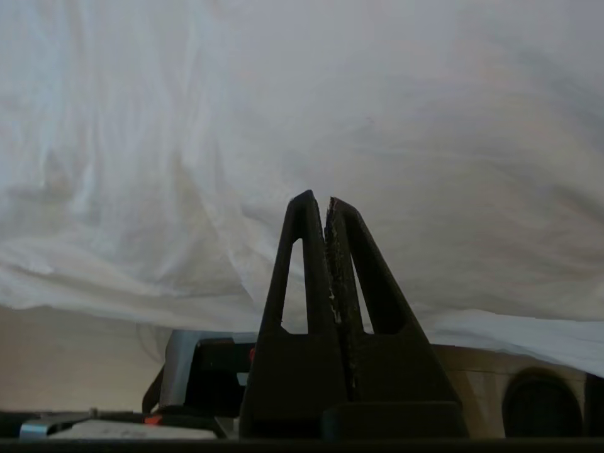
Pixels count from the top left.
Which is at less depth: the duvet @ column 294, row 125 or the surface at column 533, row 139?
surface at column 533, row 139
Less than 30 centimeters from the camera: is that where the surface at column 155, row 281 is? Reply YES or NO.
NO
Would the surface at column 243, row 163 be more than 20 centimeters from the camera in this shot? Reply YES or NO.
YES
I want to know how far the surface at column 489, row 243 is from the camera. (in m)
0.211
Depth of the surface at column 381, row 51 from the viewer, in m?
0.199
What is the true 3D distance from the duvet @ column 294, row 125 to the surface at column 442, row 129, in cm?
8.6
